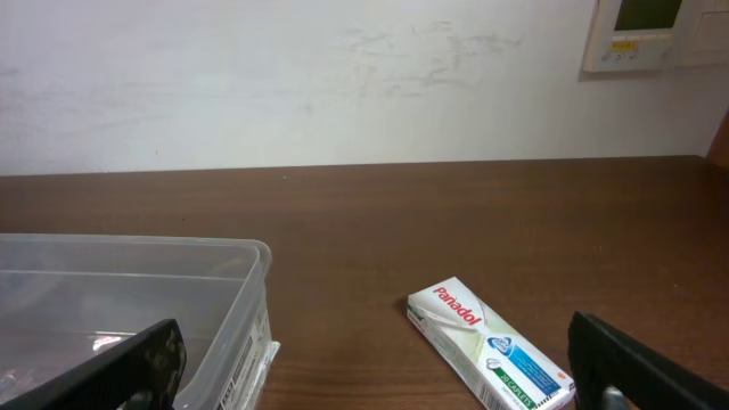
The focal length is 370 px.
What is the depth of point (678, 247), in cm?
39.9
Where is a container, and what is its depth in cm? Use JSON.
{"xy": [92, 286], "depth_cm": 29.1}
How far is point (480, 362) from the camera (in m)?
0.25
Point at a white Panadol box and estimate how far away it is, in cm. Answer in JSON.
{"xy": [513, 377], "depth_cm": 23.7}
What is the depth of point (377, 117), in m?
0.59
